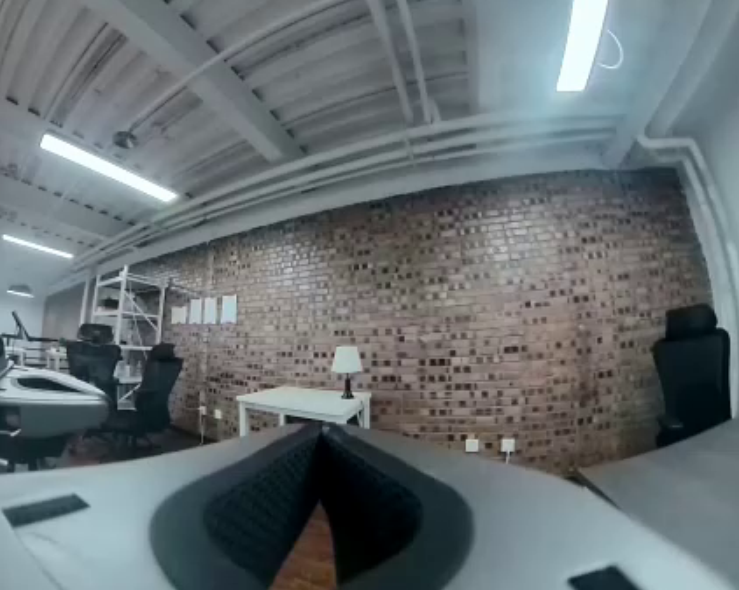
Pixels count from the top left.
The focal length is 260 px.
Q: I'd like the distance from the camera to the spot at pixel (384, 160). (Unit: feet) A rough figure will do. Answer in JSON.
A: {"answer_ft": 6}
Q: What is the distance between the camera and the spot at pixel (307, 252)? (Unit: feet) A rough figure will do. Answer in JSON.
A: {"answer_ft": 7}
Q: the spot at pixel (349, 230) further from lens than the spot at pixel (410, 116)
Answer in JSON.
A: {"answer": true}
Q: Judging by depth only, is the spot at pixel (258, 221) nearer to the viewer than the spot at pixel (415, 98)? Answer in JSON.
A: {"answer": false}
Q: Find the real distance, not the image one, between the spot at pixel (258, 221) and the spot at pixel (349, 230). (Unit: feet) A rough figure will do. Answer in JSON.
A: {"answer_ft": 3}
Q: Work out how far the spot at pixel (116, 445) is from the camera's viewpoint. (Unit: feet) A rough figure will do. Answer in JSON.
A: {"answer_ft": 5}
